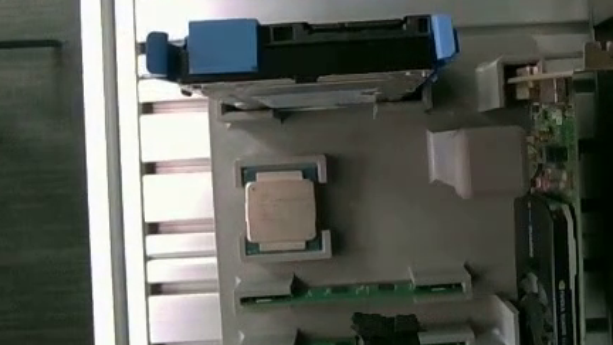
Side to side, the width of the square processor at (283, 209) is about 4 centimeters.
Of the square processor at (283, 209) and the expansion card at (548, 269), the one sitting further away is the square processor.
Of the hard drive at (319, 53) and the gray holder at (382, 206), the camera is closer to the hard drive.
